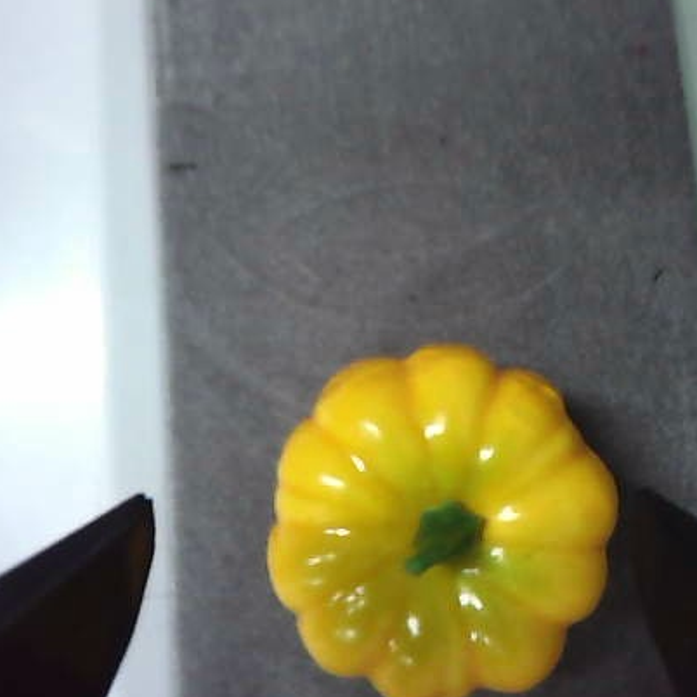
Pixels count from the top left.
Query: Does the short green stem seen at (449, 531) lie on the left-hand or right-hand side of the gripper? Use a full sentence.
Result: To bring the tool in line with the short green stem seen at (449, 531), nudge it right.
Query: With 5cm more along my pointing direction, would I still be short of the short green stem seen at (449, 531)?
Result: Nope.
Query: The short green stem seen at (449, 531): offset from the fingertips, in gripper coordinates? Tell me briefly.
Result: It's 1.1cm right, 2.5cm down and 3.1cm forward.
